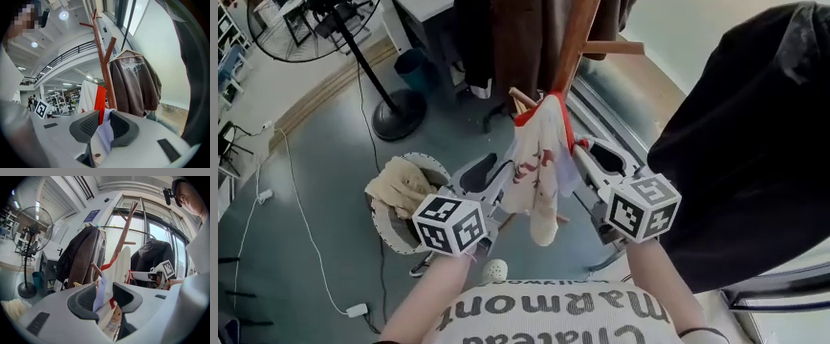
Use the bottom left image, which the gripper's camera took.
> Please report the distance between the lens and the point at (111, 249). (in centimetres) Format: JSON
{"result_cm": 103.7}
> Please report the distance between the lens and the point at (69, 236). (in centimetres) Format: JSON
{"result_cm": 105.4}
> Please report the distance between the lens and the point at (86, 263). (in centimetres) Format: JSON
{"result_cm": 42.5}
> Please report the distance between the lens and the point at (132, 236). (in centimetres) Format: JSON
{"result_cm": 95.8}
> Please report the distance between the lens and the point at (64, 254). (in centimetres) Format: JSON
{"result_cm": 40.2}
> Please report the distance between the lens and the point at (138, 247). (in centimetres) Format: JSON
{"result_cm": 88.5}
